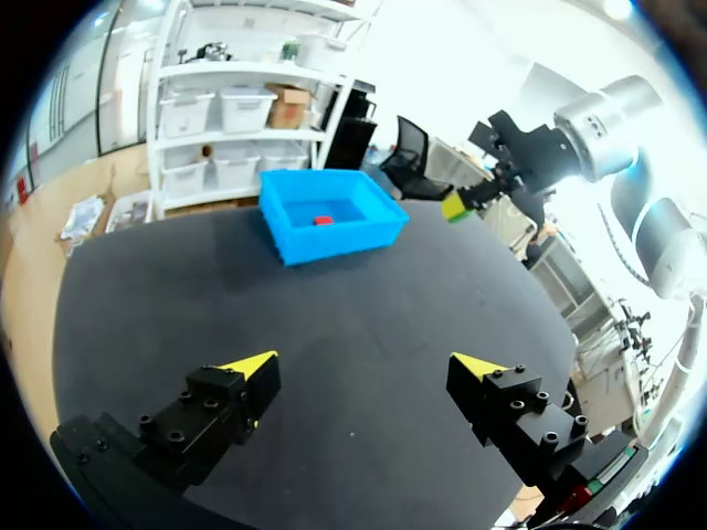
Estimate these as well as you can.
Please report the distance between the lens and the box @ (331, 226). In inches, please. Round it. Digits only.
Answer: 12
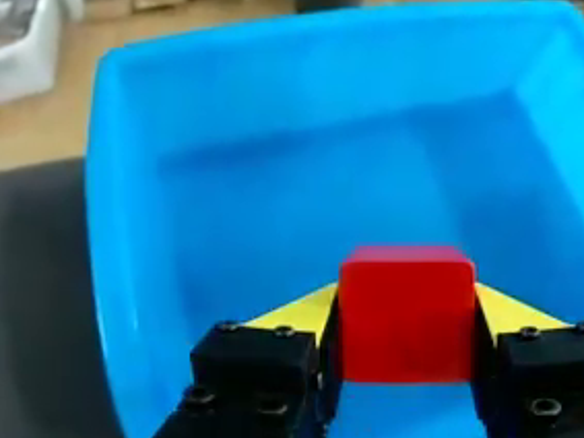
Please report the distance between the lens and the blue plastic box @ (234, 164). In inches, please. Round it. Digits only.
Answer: 8
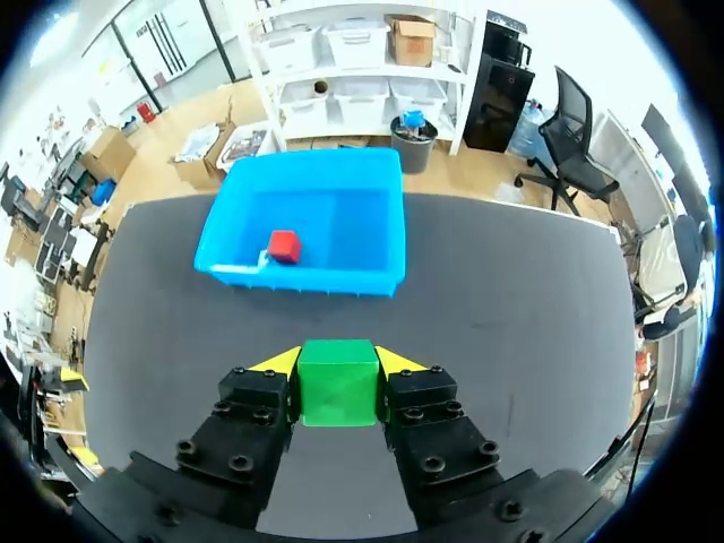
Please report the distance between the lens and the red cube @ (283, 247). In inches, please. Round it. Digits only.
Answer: 11
